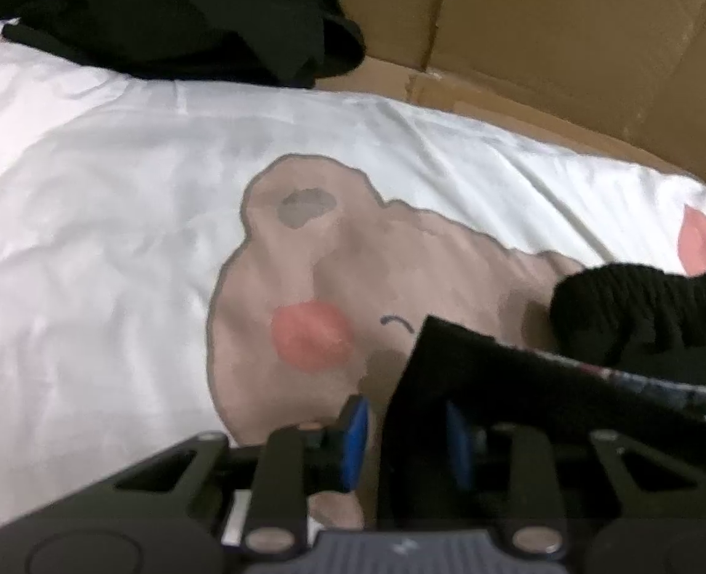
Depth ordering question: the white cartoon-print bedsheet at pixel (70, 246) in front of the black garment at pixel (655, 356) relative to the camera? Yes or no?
No

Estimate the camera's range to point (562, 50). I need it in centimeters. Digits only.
32.0

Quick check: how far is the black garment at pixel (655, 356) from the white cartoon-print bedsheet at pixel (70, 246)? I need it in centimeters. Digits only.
27.4

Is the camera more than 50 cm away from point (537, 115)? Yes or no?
No

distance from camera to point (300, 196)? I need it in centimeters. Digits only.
23.1

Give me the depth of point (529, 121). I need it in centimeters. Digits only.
35.6

